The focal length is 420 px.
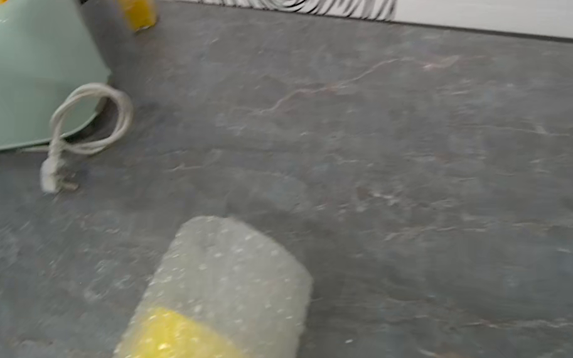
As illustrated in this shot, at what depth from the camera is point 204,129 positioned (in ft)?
1.52

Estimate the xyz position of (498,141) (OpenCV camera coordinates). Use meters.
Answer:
(0.175, -0.030, 0.404)

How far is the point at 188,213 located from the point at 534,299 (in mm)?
270

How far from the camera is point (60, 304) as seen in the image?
0.35 m

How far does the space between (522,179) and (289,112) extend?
0.21 meters

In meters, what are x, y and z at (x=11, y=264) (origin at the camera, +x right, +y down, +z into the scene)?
(-0.279, 0.081, 0.384)

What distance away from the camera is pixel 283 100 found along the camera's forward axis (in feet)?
1.55

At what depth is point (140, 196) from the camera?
415 mm

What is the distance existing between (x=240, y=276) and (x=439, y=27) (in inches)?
15.37

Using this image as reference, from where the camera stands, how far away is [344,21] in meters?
0.55

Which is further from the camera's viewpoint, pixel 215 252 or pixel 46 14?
pixel 46 14

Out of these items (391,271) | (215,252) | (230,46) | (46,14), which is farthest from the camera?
(230,46)

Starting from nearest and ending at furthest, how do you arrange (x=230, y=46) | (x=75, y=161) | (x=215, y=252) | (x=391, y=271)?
(x=215, y=252) → (x=391, y=271) → (x=75, y=161) → (x=230, y=46)

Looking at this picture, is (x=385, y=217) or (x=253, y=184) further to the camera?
(x=253, y=184)

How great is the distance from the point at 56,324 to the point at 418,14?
51.4cm

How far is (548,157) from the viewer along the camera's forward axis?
1.274ft

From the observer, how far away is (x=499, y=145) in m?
0.40

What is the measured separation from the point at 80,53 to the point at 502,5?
47.2cm

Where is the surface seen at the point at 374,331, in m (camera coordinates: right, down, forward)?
(0.058, 0.100, 0.316)

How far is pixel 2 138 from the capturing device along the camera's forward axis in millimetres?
457

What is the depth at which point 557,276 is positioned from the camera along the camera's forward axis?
328 mm

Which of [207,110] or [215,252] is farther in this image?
[207,110]

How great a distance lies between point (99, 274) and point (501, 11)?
19.45 inches
